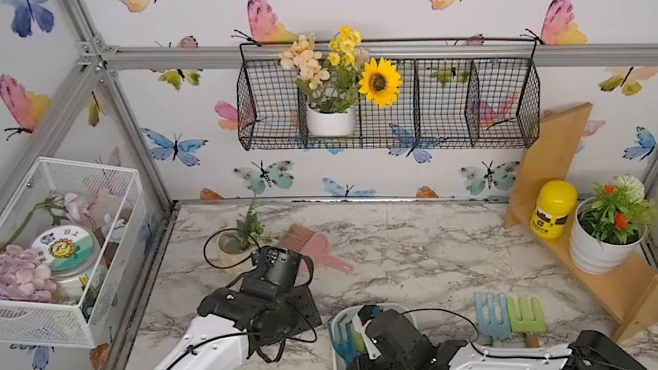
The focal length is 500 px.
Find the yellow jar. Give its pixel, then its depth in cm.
(557, 198), 99.5 cm
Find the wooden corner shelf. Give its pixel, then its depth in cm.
(629, 298), 95.6 cm
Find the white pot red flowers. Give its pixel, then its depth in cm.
(609, 223), 88.5 cm
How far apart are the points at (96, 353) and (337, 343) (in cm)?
49.1
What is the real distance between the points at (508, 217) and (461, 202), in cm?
15.0
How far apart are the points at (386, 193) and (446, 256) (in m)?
0.252
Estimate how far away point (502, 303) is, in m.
1.047
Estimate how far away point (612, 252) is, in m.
0.934
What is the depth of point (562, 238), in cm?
105.8
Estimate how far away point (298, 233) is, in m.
1.164
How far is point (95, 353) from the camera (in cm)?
98.7
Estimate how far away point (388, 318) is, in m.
0.743
